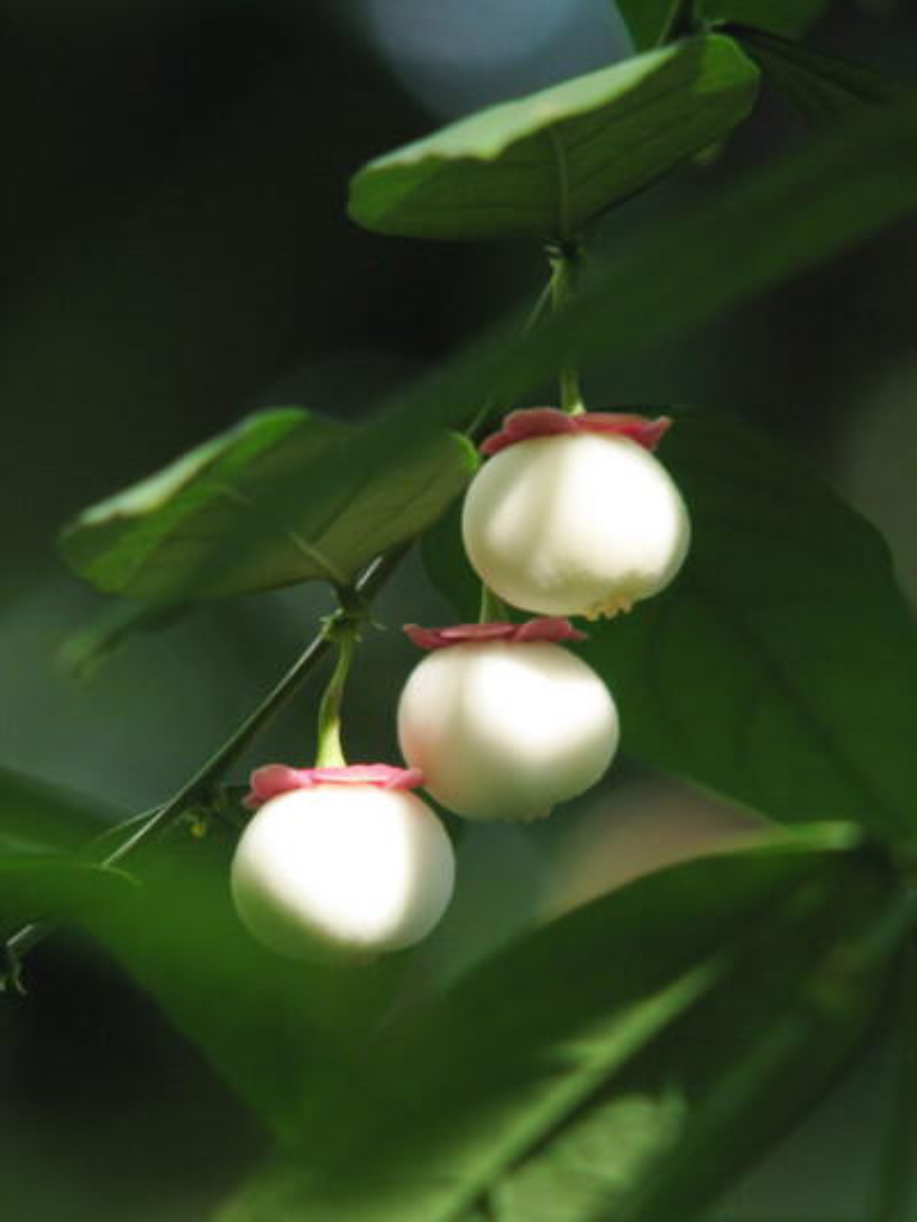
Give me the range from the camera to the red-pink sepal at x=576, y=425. About 7.0 inches.
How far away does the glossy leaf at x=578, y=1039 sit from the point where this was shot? About 7.0 inches.
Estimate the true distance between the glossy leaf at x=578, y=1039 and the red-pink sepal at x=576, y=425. About 1.6 inches.
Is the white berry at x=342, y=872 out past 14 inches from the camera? No.
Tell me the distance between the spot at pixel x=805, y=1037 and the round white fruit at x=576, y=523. About 1.4 inches.
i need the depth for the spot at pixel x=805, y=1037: About 6.7 inches.
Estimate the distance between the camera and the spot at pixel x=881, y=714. About 7.6 inches.
